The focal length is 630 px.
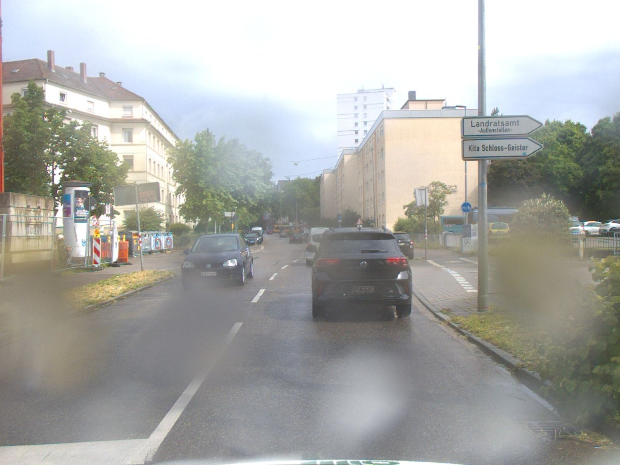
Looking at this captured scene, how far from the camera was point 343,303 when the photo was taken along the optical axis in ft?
33.9

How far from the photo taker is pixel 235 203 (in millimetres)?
62789

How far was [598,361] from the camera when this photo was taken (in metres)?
5.25

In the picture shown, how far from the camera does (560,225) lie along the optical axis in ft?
104

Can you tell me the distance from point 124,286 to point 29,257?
28.6 ft

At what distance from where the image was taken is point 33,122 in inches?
1336

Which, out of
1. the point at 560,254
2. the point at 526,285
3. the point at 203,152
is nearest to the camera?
the point at 526,285

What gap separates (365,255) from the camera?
10.4 meters

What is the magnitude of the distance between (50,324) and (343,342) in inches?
230

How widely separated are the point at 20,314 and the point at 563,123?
1013 cm

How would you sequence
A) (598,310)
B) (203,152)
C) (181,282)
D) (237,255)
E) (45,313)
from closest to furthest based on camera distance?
1. (598,310)
2. (45,313)
3. (237,255)
4. (181,282)
5. (203,152)

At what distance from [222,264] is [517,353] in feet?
37.8

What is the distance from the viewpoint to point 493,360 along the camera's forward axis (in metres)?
7.55

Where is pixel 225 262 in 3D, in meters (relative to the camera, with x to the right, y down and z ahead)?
(-2.41, 0.80, 17.82)

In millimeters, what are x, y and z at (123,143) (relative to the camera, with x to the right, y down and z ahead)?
(-21483, -9699, 72040)

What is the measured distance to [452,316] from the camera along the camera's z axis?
33.9 ft

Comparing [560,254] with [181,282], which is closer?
[181,282]

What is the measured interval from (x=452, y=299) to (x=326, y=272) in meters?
3.45

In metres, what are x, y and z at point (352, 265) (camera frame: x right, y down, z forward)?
(0.68, 0.51, 10.11)

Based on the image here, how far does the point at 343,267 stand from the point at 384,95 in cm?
305

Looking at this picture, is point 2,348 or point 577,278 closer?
point 577,278

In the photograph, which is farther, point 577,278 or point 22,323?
point 22,323

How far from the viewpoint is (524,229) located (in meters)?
32.2
